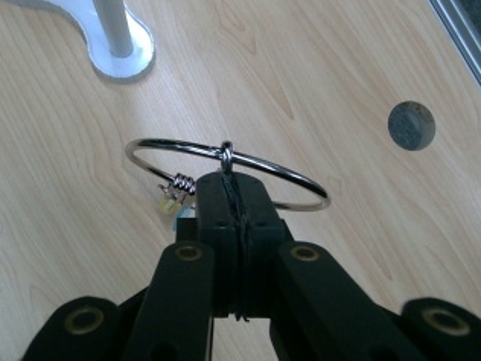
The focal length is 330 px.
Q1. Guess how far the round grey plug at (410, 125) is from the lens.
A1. 0.322 metres.

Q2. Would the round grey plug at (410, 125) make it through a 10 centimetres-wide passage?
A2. Yes.

